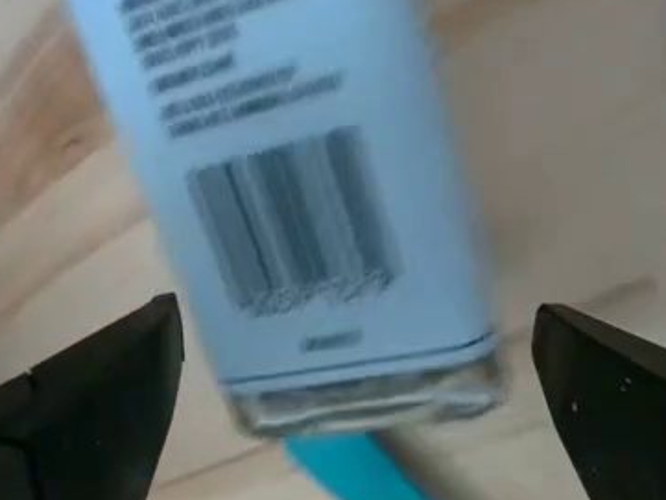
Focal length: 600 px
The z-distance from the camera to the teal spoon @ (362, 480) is 13.5 cm.
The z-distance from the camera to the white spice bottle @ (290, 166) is 7.3 cm.
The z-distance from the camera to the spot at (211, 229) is 7.8 cm.
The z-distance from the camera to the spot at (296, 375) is 8.5 cm.
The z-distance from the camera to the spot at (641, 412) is 8.1 cm.
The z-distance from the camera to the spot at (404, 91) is 6.8 cm.
